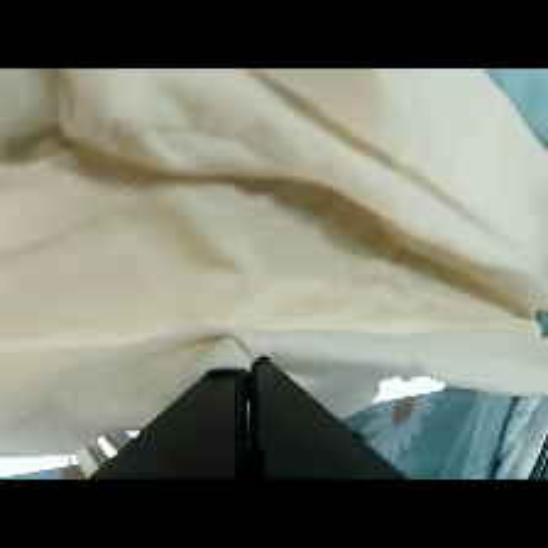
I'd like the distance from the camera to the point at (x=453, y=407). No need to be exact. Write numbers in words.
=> Fifty-nine centimetres.
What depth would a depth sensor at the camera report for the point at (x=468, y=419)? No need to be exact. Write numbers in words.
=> Sixty-two centimetres.
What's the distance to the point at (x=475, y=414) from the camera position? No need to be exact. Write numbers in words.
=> Sixty-two centimetres.
